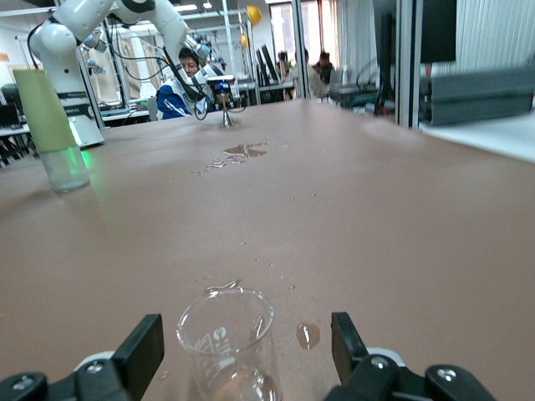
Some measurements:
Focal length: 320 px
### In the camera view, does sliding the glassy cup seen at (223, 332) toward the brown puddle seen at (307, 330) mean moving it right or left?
right

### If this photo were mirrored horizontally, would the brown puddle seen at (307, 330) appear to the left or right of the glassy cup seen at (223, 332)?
left

